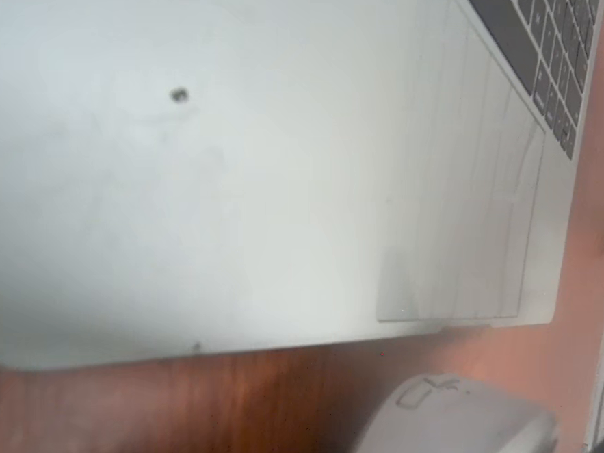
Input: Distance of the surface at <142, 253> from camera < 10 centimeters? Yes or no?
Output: Yes
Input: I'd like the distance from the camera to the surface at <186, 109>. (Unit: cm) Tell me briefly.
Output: The distance from the camera to the surface at <186, 109> is 7.1 centimeters.
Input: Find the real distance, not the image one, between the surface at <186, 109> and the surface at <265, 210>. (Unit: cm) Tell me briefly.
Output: The surface at <186, 109> and the surface at <265, 210> sit about 2.0 centimeters from each other.
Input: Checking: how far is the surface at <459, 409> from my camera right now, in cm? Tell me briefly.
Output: The distance between the lens and the surface at <459, 409> is 10.3 centimeters.
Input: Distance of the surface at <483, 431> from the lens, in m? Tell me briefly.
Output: From where the picture was taken, the surface at <483, 431> is about 0.097 meters away.
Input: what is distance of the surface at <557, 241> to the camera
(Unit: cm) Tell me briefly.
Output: The surface at <557, 241> lies at roughly 26.3 centimeters from the camera.
